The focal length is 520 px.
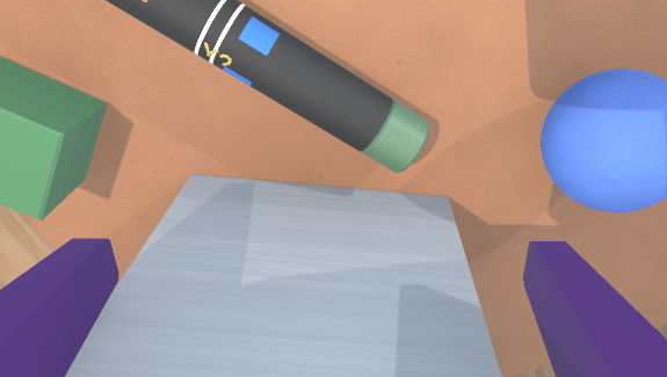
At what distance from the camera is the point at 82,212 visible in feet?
0.61

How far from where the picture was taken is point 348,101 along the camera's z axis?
0.14m

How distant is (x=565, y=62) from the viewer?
15.2 centimetres

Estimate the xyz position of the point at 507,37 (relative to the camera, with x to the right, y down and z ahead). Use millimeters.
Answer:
(51, -44, 149)

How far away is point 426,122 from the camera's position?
0.15m

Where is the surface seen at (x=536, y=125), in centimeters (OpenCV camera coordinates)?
(6.5, -2.0, 16.1)

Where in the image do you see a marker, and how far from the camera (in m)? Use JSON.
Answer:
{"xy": [215, 26], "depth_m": 0.135}

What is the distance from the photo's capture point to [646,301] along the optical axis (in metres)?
0.19

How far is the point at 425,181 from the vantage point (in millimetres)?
173

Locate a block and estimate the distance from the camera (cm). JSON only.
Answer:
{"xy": [9, 135], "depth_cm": 14.2}

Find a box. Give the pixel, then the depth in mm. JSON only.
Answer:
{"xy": [289, 334], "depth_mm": 113}

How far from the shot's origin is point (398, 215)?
161mm

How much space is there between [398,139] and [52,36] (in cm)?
10.6

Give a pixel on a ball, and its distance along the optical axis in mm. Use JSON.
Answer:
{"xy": [620, 140], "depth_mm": 124}

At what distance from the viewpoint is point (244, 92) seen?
162mm
